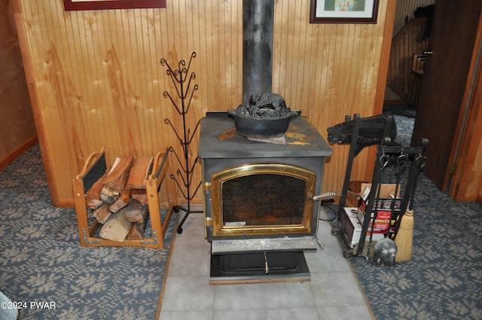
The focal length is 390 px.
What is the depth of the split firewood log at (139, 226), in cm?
251.2
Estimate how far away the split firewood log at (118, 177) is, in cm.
245.7
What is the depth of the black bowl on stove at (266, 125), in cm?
201.0
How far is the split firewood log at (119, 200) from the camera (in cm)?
241.2
